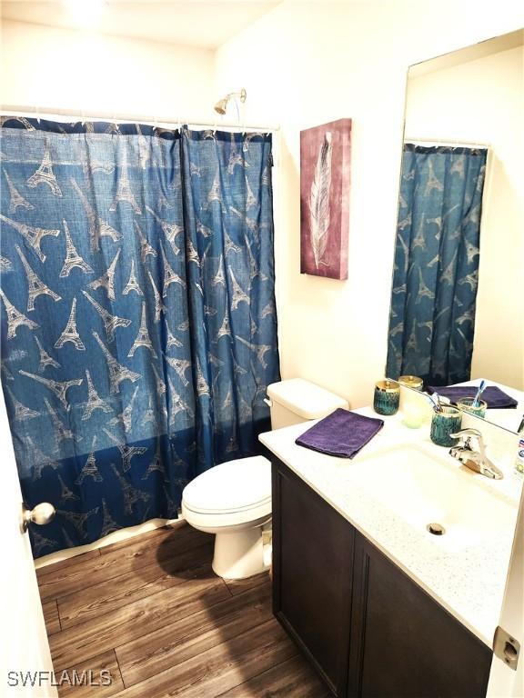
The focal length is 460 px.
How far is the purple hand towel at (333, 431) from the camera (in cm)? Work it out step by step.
Edge pixels: (295, 443), (383, 421)
Physical span ≈ 33.1 cm
Apparent span = sqrt((383 - 295)^2 + (443 - 421)^2) = 91 px
Distance from the camera = focal length * physical span / apparent span = 460 * 33.1 / 91 = 167.3 cm
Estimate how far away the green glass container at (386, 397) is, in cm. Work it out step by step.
Edge pixels: (386, 378), (386, 416)
Physical span ≈ 14.9 cm
Apparent span = 416 - 378 = 38 px
Distance from the camera = focal length * physical span / apparent span = 460 * 14.9 / 38 = 180.4 cm
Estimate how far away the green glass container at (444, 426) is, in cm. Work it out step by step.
Edge pixels: (445, 404), (446, 447)
Physical span ≈ 14.9 cm
Apparent span = sqrt((446 - 445)^2 + (447 - 404)^2) = 43 px
Distance from the camera = focal length * physical span / apparent span = 460 * 14.9 / 43 = 159.4 cm
